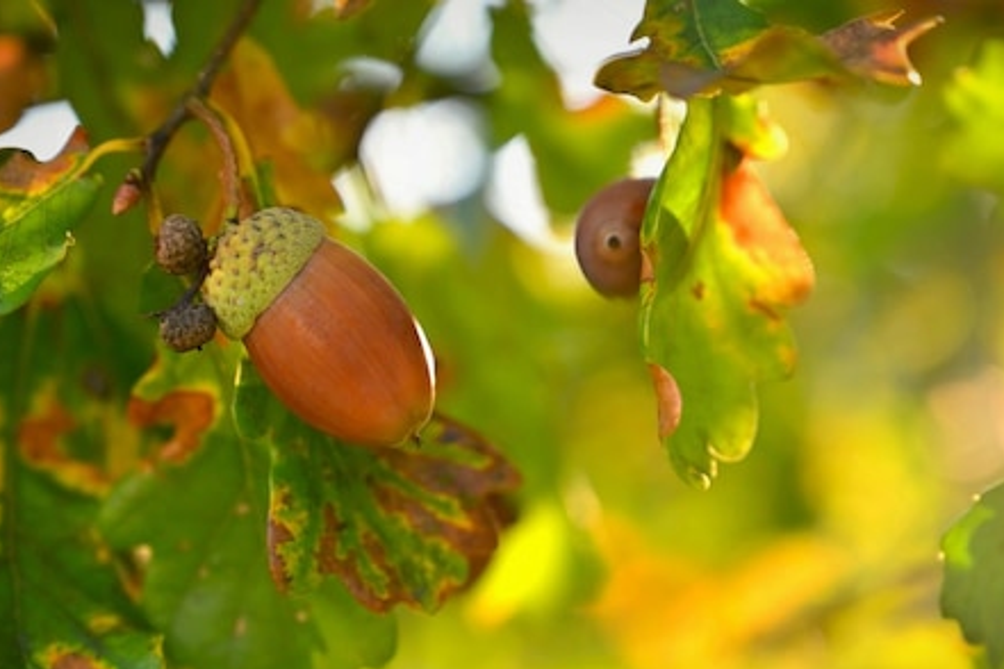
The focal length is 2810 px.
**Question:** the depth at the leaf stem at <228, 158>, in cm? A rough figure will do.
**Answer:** about 31 centimeters

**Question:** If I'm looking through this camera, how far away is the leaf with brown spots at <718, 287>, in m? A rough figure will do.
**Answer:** about 0.32 meters

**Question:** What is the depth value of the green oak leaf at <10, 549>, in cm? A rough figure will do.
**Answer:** about 34 centimeters

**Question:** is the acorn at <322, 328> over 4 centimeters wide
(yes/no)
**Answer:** no

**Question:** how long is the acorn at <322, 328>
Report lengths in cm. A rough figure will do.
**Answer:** about 3 centimeters

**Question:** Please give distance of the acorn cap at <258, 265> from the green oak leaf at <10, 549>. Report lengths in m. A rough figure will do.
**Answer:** about 0.06 meters

